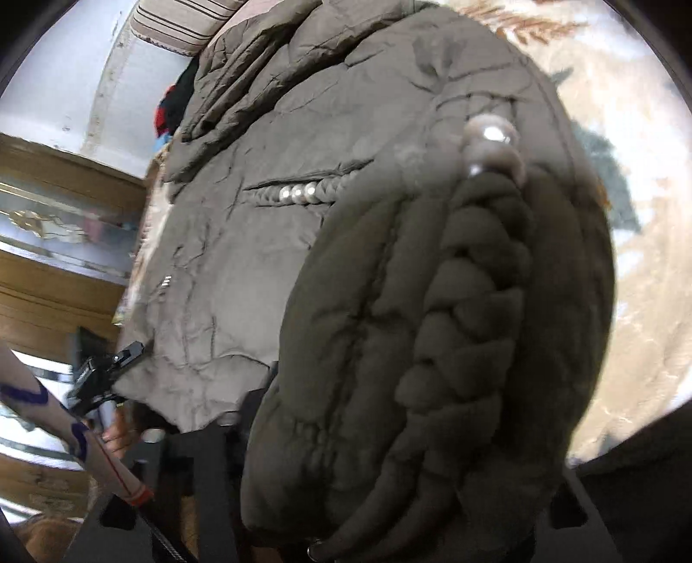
[INFO] nearest pick (the point at (x=267, y=204), the point at (x=228, y=163)): point at (x=267, y=204)
[INFO] Distance (the point at (x=156, y=347), the point at (x=259, y=337)) (inches): 8
[INFO] the point at (x=193, y=179) distance to camera (inches): 13
